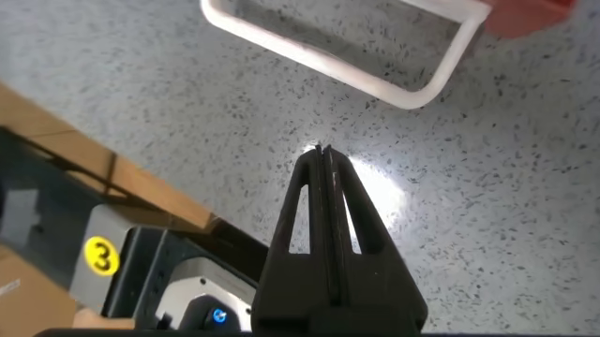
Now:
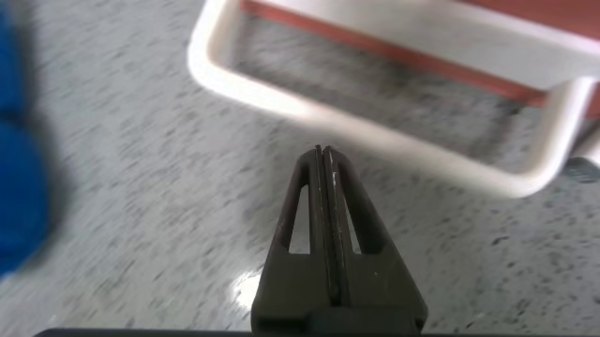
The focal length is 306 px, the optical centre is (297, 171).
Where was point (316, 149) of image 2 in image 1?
on the gripper
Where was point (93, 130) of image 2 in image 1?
out of view
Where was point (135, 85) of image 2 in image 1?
out of view
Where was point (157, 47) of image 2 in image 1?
out of view
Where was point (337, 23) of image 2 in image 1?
out of view
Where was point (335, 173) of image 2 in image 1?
on the gripper
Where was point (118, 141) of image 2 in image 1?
out of view
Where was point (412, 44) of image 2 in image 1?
out of view
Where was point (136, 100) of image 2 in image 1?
out of view
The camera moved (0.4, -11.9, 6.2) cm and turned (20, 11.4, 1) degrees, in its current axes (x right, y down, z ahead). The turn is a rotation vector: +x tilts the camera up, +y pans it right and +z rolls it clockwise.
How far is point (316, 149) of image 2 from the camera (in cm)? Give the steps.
Match in image 1: it moves with the camera, so can't triangulate
Depth ≈ 11.9 cm
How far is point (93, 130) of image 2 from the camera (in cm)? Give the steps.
Match in image 1: out of view, so can't triangulate
Depth ≈ 17.8 cm
